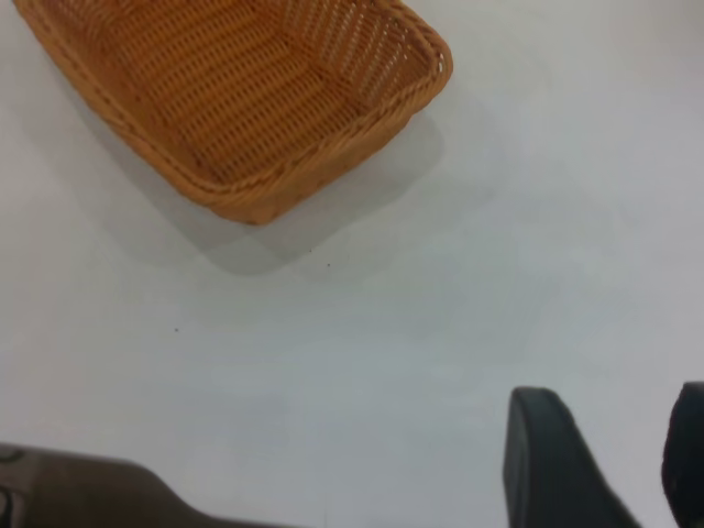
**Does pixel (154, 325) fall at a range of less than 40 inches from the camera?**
yes

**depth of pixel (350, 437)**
~16.4 inches

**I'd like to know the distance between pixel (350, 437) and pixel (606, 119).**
~12.6 inches

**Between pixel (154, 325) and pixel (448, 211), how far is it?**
~8.7 inches

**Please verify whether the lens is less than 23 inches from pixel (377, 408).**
yes

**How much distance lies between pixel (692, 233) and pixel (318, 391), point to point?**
~11.5 inches

